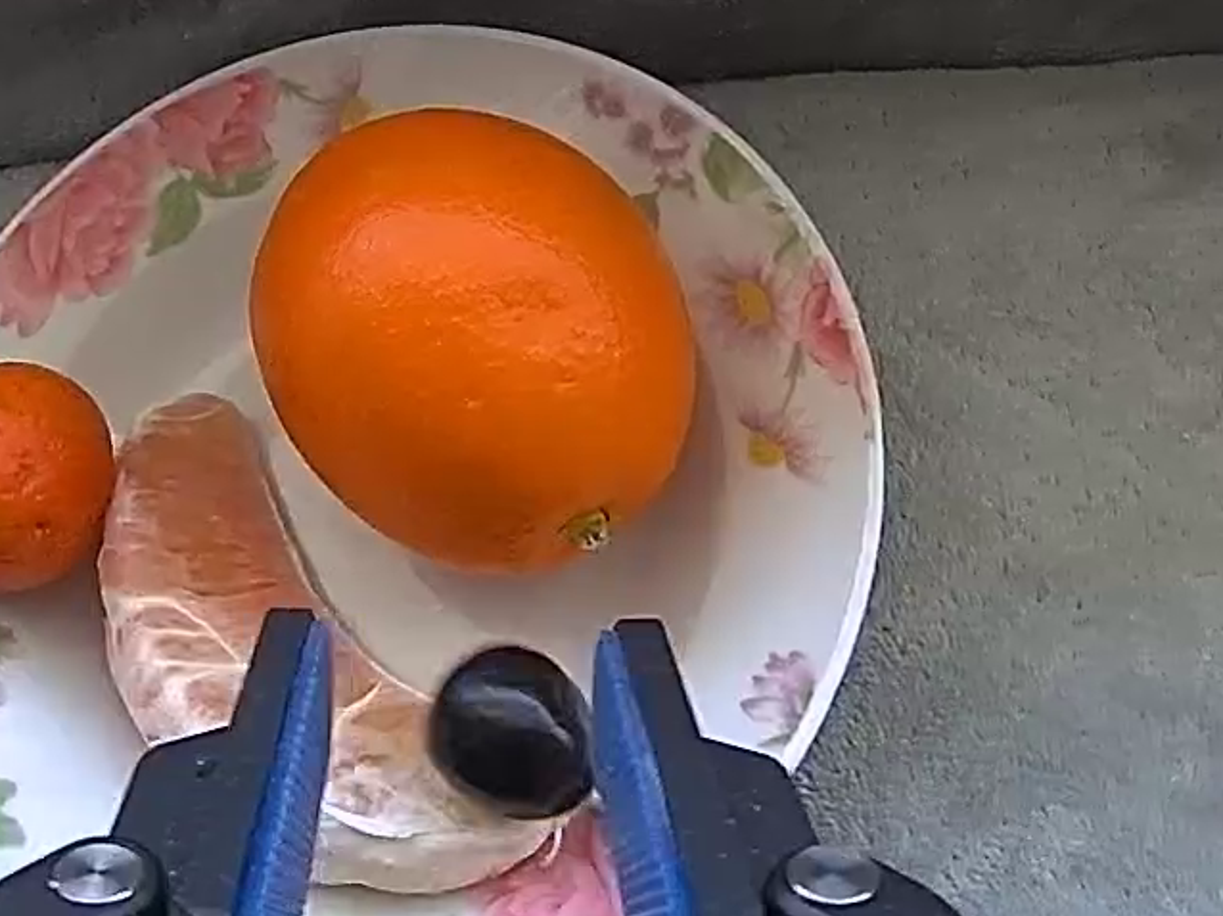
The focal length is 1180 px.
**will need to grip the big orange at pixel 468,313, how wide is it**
Roughly 0.072 m.

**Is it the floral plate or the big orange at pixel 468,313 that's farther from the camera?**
It's the floral plate.

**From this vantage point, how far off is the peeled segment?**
Roughly 0.196 m from the viewpoint.

